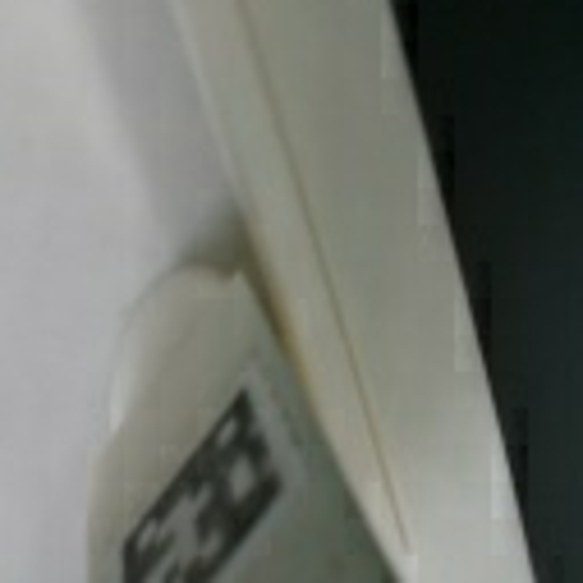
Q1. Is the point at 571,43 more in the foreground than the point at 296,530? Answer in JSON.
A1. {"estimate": false}

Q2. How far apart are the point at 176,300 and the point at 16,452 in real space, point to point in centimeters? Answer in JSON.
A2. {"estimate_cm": 3.4}

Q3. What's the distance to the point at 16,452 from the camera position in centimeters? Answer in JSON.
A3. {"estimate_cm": 13.1}

